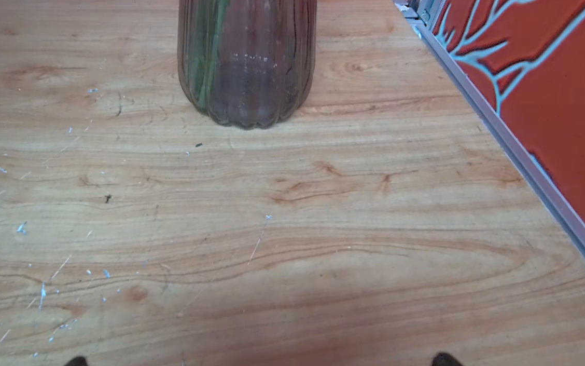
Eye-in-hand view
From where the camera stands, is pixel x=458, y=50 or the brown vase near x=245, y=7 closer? The brown vase near x=245, y=7
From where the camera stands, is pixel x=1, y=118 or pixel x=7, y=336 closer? Pixel x=7, y=336
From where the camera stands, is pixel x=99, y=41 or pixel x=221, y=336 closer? Pixel x=221, y=336
